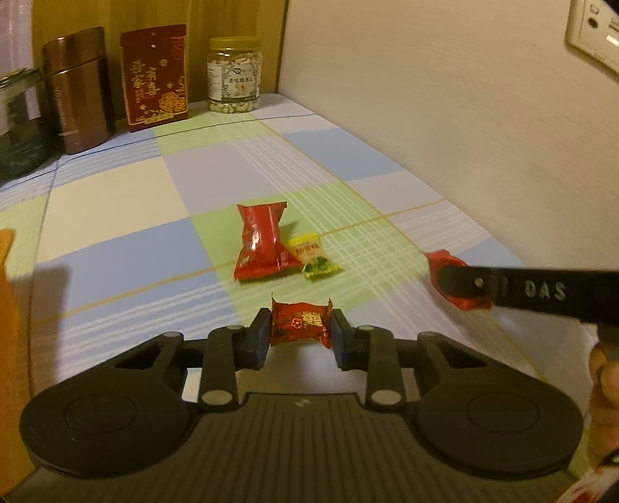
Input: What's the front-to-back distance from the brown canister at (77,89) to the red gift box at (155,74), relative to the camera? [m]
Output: 0.066 m
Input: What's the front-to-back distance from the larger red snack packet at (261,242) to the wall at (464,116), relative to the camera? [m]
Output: 0.072 m
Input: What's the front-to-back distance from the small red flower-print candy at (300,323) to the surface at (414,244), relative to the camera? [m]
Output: 0.113 m
